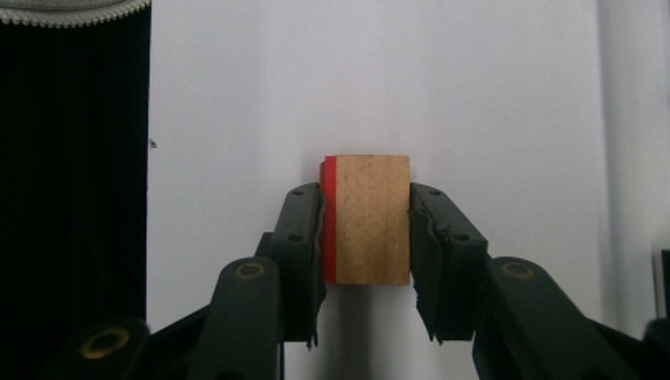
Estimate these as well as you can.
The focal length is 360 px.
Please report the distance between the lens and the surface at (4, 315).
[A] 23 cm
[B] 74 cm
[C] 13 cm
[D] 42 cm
[C] 13 cm
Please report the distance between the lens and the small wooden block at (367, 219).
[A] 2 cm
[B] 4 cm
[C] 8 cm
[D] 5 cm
[C] 8 cm
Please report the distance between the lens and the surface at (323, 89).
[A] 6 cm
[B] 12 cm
[B] 12 cm
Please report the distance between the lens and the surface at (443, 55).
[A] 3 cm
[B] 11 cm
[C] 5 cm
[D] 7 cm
[B] 11 cm
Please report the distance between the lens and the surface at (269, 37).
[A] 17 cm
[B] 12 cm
[B] 12 cm
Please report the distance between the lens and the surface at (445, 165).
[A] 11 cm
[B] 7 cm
[A] 11 cm
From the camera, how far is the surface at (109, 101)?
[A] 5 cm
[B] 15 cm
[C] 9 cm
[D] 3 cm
[B] 15 cm
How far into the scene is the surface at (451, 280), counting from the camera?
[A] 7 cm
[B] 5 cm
[A] 7 cm
